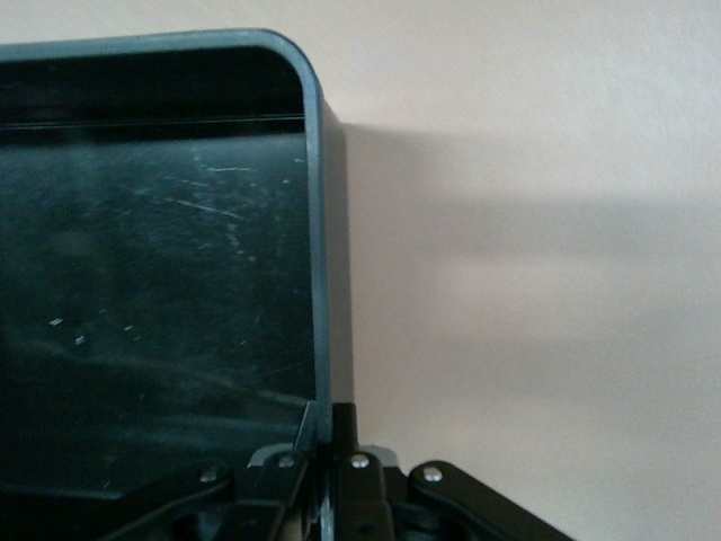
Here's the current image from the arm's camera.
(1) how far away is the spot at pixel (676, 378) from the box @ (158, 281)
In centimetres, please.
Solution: It comes to 28.6 centimetres.
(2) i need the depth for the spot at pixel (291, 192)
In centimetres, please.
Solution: 20.6 centimetres, roughly.
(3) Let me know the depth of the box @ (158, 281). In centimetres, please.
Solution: Its depth is about 22.5 centimetres.
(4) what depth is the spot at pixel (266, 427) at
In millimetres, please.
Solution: The spot at pixel (266, 427) sits about 241 millimetres away.
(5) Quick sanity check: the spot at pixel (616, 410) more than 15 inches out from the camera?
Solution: no
